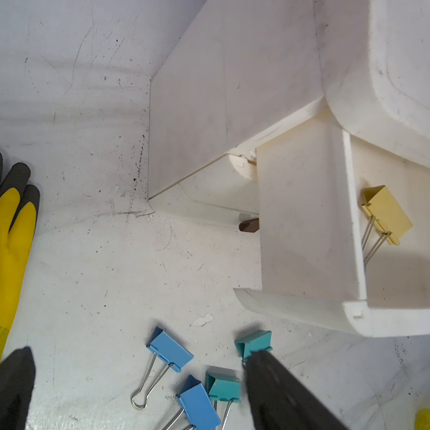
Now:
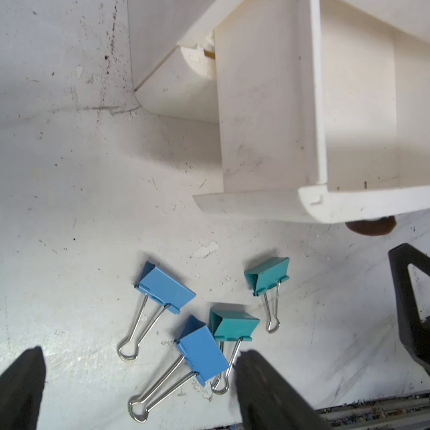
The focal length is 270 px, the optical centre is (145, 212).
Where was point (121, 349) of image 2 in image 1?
[133, 398]
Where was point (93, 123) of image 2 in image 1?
[123, 223]
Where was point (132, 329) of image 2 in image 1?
[143, 382]
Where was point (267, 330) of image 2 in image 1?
hidden
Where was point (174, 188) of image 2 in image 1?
[178, 270]
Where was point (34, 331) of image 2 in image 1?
[71, 375]
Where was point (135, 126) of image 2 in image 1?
[152, 225]
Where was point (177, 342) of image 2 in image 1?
[178, 396]
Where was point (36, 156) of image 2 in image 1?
[84, 245]
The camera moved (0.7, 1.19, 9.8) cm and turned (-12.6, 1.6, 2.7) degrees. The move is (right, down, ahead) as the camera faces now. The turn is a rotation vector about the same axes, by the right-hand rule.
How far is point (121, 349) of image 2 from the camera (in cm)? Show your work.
Same point in image 1: (133, 398)
Lens distortion: small, but non-square pixels can throw off triangulation
Depth by eye ≈ 23.6 cm
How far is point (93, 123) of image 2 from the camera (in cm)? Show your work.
Same point in image 1: (123, 223)
Lens distortion: small, but non-square pixels can throw off triangulation
Depth by eye ≈ 23.0 cm
